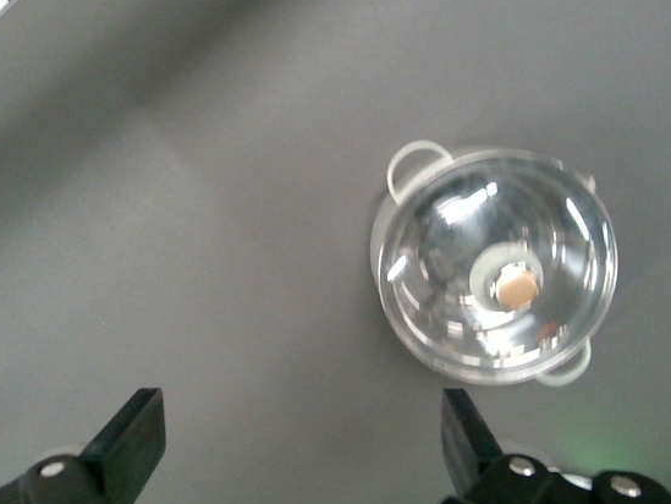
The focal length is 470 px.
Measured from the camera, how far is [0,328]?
652 millimetres

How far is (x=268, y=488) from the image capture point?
696 mm

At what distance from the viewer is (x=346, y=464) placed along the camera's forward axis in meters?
0.685

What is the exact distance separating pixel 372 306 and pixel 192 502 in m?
0.403

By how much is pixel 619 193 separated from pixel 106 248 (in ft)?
2.185

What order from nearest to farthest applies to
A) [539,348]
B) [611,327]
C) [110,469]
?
[110,469]
[539,348]
[611,327]

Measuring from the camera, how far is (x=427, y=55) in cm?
56.5

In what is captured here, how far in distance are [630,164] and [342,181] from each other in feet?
1.171

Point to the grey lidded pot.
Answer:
[495, 267]

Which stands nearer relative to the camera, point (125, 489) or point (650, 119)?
point (125, 489)

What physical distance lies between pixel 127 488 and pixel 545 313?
47.5cm

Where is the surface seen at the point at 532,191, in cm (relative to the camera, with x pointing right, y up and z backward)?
(21.8, 6.7, -52.6)

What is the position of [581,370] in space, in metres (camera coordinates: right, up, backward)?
(0.325, -0.156, -0.635)

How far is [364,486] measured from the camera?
692mm

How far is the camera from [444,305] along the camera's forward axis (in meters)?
0.587

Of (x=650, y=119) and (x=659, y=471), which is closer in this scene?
(x=650, y=119)

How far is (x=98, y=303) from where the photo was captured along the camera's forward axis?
641 millimetres

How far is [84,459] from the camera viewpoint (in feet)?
0.386
